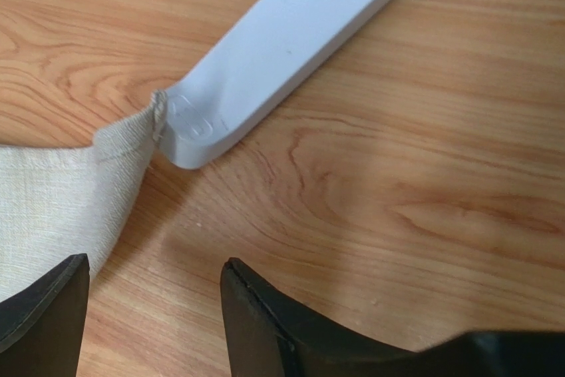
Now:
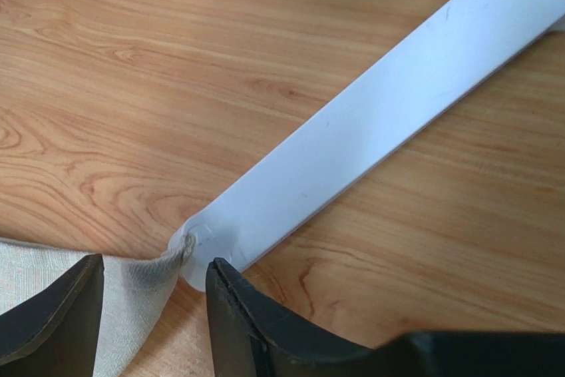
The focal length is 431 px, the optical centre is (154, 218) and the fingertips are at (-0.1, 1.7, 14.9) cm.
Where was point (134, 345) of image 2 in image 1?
[112, 232]
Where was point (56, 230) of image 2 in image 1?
[35, 130]
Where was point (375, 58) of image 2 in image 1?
out of view
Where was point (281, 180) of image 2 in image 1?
[262, 39]
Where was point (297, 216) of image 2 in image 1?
[281, 77]
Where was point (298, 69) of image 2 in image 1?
out of view
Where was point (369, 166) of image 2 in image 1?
[357, 15]
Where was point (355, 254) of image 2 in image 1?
[347, 119]
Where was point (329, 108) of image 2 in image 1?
out of view
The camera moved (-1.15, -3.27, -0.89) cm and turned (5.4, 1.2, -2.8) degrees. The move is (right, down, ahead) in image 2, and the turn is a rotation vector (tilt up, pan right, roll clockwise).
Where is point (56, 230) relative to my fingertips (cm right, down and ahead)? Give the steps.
Same point in image 1: (35, 130)
Lens distortion: small
Corrected for the turn = (35, 130) rotated by (-5.4, -1.2, 2.8) degrees = (31, 165)
Disparity in y = 165 - 230 = -65 px
Pixels from centre = 165 - 218 = -53 px
Depth = (focal length × move down - pixels from centre × move ahead) / disparity = (431 × (-3.27) - (-53) × (-0.89)) / (-65) = (-1409.37 - 47.17) / (-65) = -1456.54 / (-65) = 22.4 cm
Right of the camera = (x - centre x) × depth / focal length = (56 - 154) × 22.4 / 431 = -5.1 cm
Down from the camera = (y - centre y) × depth / focal length = (230 - 218) × 22.4 / 431 = 0.6 cm
Offset = (right, down, depth) - fingertips = (-5.1, 0.6, 22.4) - (-0.1, 1.7, 14.9) = (-5.0, -1.1, 7.5) cm
Would closing now pinch that exact spot? no
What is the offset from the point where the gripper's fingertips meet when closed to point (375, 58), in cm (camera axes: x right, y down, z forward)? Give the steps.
Same point in image 1: out of view, so can't triangulate
Estimated depth ≈ 17.8 cm
Right of the camera ≈ 9.3 cm
Down from the camera ≈ -6.7 cm
Offset = (right, down, depth) - fingertips = (9.3, -6.7, 17.8) - (-0.1, 1.7, 14.9) = (9.4, -8.4, 2.9) cm
Would closing now pinch that exact spot? no
